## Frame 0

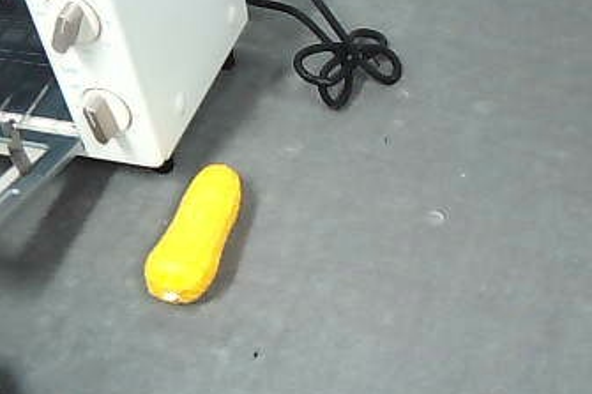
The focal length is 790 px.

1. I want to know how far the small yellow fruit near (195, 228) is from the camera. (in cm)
56.4 cm
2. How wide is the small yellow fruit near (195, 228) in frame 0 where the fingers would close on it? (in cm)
4.4 cm
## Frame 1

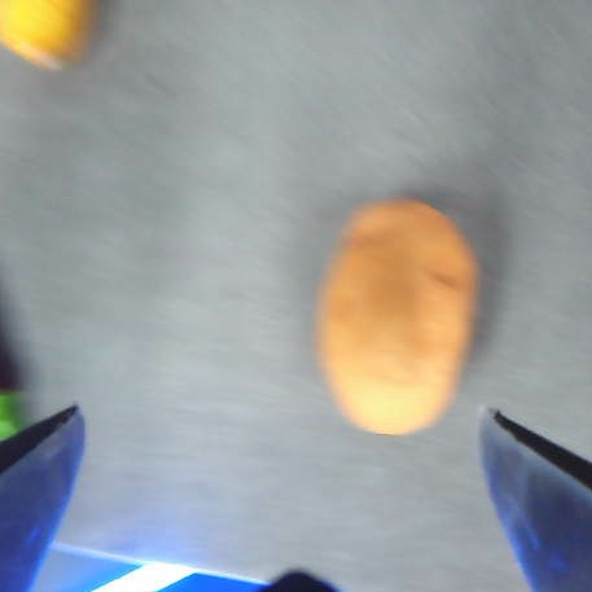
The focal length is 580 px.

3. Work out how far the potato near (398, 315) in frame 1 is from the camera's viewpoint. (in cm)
21.5 cm
